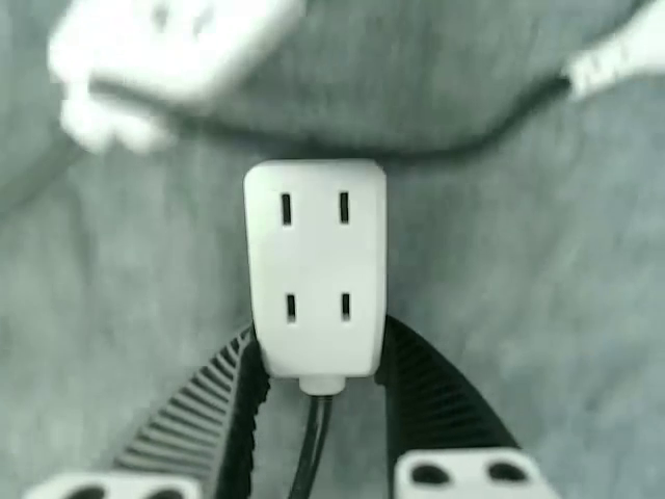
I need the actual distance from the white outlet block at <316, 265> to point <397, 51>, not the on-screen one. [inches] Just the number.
2.2

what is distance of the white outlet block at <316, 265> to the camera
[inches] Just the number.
4.0

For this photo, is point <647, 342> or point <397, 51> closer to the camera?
point <397, 51>

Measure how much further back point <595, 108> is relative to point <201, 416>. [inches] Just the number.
1.4

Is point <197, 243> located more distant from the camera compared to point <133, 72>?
Yep

